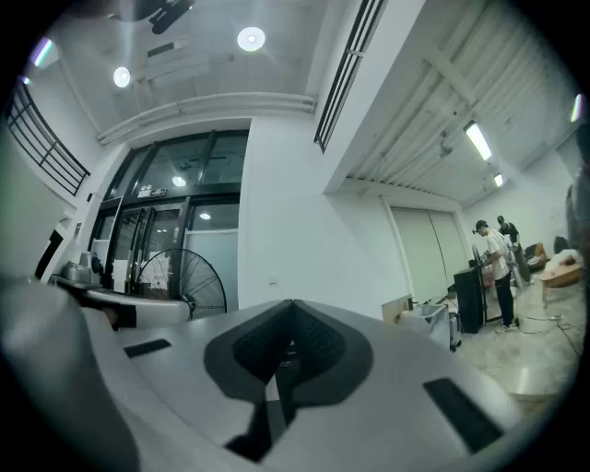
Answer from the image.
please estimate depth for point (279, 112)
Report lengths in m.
It's roughly 2.596 m from the lens.
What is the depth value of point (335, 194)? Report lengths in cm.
I'd say 200.5 cm.
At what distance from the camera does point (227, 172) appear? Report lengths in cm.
232.3 cm from the camera.
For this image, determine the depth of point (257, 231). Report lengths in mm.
Estimated at 1604 mm.
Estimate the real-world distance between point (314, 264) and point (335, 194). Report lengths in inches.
Around 43.3 in, point to point.
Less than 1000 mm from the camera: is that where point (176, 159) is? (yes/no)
no
